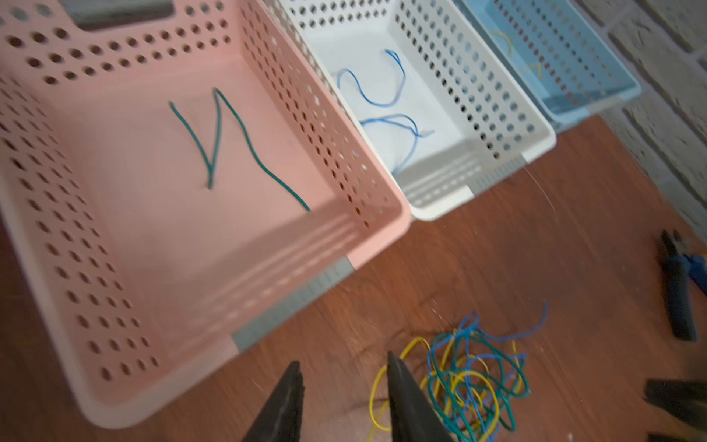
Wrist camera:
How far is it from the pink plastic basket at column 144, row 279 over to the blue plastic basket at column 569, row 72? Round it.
24 inches
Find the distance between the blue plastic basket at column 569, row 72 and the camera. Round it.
15 inches
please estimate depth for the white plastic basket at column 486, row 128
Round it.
12 inches
